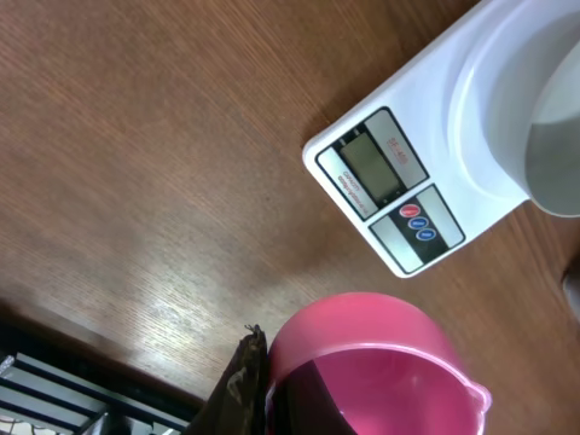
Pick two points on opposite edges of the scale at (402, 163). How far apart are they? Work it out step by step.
True span ~ 16.1 cm
Edge pixels: (353, 222), (578, 40)
Apparent span = sqrt((578 - 353)**2 + (222 - 40)**2) = 289 px
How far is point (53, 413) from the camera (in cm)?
30.0
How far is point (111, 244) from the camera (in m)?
0.264
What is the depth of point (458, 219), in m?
0.299
